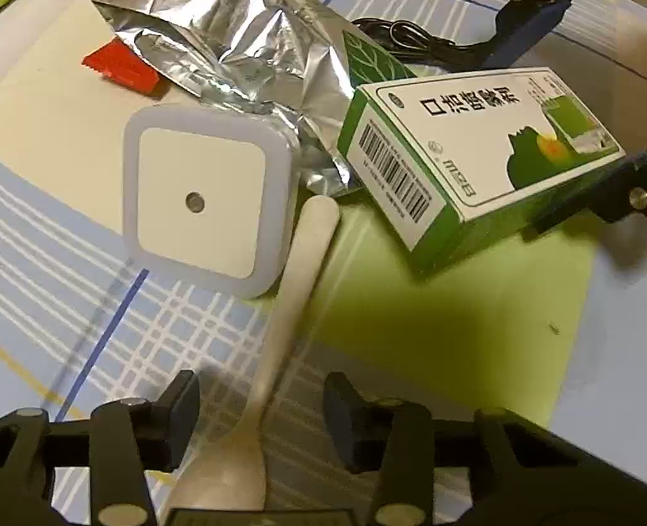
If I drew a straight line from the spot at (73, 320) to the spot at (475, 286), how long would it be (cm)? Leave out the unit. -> 16.6
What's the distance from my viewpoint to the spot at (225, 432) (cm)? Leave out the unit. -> 16.4
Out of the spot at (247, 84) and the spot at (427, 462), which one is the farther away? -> spot at (247, 84)
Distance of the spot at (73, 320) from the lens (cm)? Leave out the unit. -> 17.9
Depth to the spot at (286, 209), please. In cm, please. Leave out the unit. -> 15.7
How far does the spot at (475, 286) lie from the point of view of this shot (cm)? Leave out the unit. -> 18.3
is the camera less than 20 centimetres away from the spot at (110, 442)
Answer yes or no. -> Yes.
